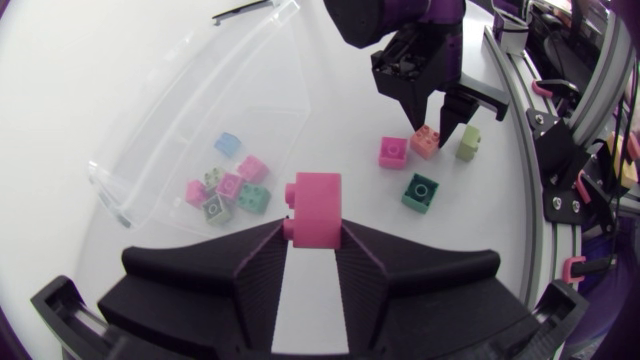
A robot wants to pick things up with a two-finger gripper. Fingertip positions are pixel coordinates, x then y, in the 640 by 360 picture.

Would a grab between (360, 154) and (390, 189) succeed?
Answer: No

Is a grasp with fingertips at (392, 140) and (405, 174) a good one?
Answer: Yes

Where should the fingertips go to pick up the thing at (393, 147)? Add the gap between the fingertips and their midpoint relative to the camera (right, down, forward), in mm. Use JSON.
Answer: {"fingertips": [[371, 154], [414, 159]], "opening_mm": 53, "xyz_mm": [100, -7, 263]}

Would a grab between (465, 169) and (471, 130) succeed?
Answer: Yes

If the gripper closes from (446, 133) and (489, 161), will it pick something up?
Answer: No

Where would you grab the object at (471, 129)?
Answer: [[452, 142], [481, 153]]

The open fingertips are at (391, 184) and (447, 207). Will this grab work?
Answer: Yes

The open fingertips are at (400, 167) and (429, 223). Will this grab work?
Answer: No

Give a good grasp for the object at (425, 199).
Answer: [[398, 186], [439, 206]]

